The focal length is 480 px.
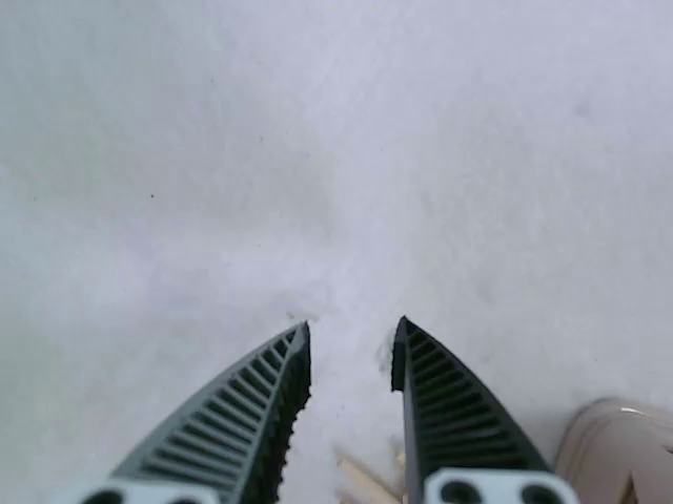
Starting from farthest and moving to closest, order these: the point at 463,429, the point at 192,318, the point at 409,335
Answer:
the point at 192,318 → the point at 409,335 → the point at 463,429

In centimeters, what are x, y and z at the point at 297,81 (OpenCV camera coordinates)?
(-1.0, -5.5, 15.9)

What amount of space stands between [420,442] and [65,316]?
0.13 m

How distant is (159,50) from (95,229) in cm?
6.2

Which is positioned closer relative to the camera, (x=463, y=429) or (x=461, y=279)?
(x=463, y=429)

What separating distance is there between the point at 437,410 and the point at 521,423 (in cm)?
11.1

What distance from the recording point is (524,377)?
0.609ft

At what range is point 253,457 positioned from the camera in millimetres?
84

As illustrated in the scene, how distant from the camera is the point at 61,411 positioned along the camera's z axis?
17.1 cm

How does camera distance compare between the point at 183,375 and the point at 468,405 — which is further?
the point at 183,375

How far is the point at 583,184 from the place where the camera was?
174 millimetres

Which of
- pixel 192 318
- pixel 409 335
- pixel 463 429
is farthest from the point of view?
pixel 192 318

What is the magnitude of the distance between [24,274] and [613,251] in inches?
8.29

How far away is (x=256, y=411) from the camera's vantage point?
3.81 inches

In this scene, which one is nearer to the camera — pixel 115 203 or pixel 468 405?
pixel 468 405

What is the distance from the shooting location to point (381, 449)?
0.19m

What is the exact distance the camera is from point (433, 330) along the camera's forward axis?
0.587ft

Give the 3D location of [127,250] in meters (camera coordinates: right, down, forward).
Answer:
(-0.068, 0.001, 0.164)

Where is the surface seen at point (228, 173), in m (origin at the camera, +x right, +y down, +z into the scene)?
(-0.033, -0.025, 0.163)

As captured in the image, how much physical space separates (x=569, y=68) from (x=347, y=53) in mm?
77

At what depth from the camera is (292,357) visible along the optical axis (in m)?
0.12

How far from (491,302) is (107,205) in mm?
141

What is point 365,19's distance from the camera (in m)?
0.16
